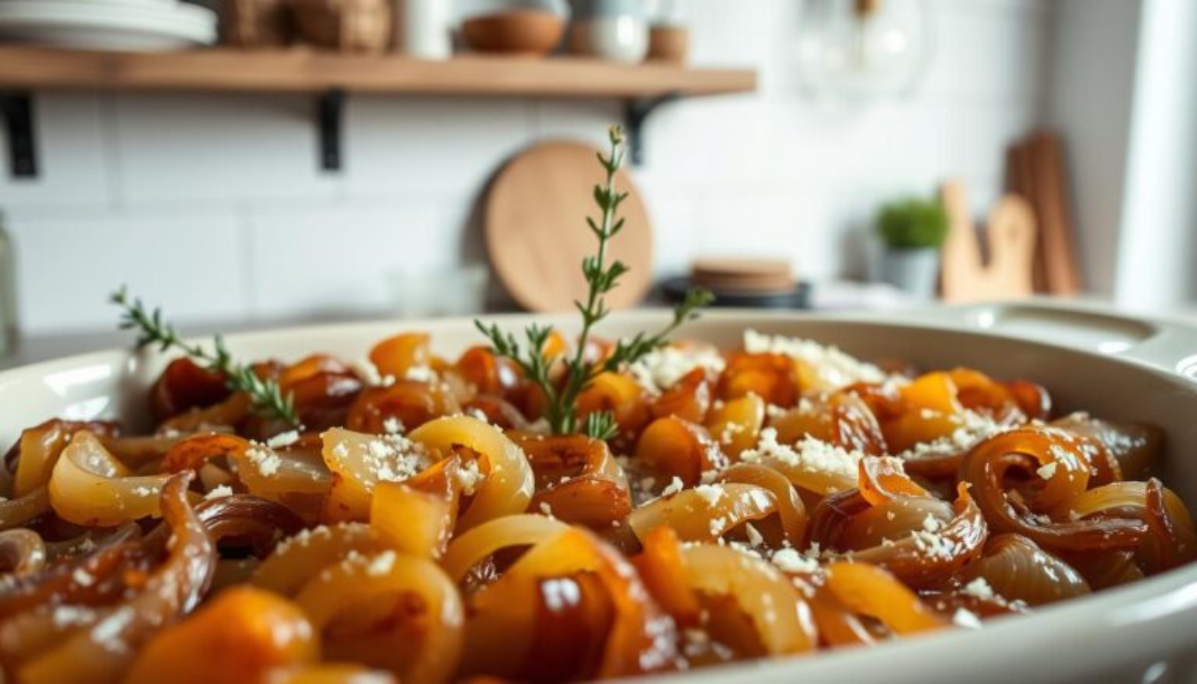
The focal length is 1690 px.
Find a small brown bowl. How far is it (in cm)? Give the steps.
Location: (513, 31)
Edges: (462, 33), (564, 30)
Apparent size = √((564 − 462)² + (33 − 30)²) = 102 px
Actual size ≈ 14.0 cm
Depth = focal length × actual size ÷ apparent size = 1690 × 14.0 ÷ 102 = 232.0 cm
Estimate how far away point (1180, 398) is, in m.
1.325
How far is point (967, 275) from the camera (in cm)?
307.6
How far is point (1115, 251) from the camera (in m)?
3.152
